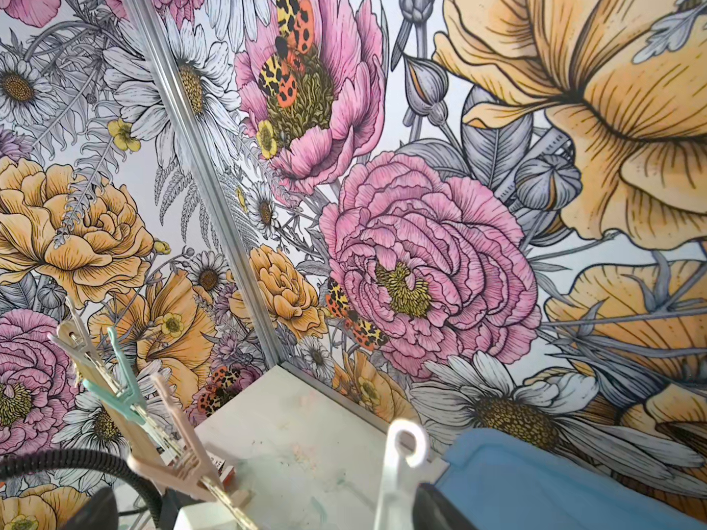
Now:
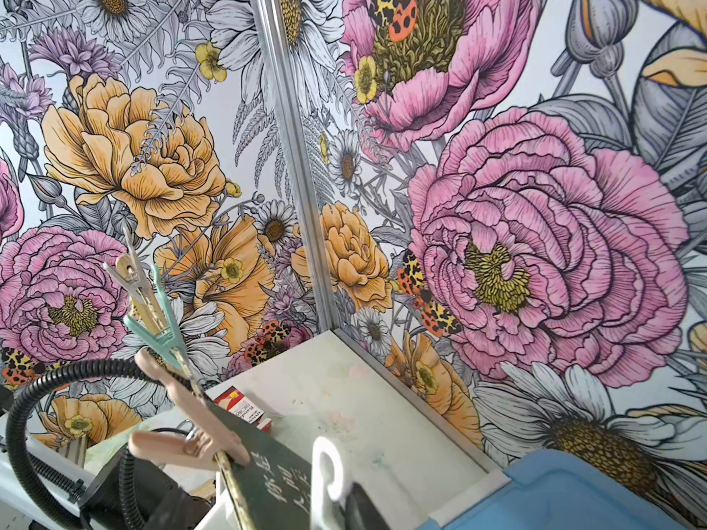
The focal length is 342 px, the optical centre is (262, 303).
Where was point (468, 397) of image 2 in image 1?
[407, 400]
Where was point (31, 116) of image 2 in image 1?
out of view
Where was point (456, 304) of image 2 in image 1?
[378, 318]
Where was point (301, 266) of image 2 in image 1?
[239, 308]
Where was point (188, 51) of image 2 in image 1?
[100, 128]
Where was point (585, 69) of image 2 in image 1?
[425, 120]
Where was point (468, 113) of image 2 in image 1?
[352, 159]
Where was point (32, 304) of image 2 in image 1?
out of view
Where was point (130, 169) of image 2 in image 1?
[52, 242]
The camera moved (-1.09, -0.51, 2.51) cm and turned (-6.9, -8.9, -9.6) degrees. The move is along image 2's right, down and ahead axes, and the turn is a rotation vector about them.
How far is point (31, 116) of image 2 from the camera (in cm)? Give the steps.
Match in image 1: out of view, so can't triangulate
Estimated depth ≈ 62.0 cm
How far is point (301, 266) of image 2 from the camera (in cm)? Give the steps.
Match in image 1: (239, 308)
Lens distortion: small
Without the rotation = (239, 308) rotated by (6.9, 8.9, 9.6) degrees = (295, 267)
Disparity in x = 295 - 301 = -6 px, too small to triangulate
Estimated depth ≈ 92.0 cm
